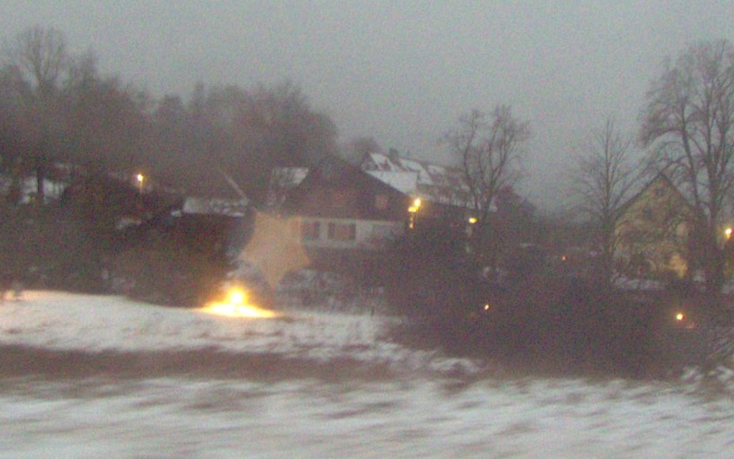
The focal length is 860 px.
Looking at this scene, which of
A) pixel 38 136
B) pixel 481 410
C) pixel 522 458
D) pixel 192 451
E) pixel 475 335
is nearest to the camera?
pixel 192 451

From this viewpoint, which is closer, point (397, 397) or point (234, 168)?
point (397, 397)

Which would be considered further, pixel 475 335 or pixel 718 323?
pixel 475 335

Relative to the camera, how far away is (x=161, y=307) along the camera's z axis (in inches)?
1822

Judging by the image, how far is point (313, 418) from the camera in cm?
1011

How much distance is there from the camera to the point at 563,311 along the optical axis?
113ft

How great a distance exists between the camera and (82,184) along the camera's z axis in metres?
56.2

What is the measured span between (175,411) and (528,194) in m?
64.6

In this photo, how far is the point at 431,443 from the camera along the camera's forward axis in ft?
28.0

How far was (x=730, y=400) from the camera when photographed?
13.3 m

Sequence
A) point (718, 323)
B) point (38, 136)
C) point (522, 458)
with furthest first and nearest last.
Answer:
point (38, 136) → point (718, 323) → point (522, 458)

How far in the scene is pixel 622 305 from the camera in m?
32.7

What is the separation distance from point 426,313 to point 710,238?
44547mm

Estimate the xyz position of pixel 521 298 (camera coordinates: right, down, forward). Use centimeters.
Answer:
(584, 260, 3319)

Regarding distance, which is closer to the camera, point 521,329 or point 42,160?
point 521,329

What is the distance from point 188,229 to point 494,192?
99.7 feet

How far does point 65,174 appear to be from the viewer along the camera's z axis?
2319 inches

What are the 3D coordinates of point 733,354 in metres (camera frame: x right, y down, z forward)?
(13.46, 4.46, 32.30)

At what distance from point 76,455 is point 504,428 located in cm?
497

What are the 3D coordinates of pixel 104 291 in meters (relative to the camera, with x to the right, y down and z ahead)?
(-16.66, 3.71, 53.33)

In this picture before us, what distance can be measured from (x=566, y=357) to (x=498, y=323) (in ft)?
15.9

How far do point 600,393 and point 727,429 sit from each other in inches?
139

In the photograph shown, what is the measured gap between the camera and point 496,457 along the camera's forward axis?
7.93 metres
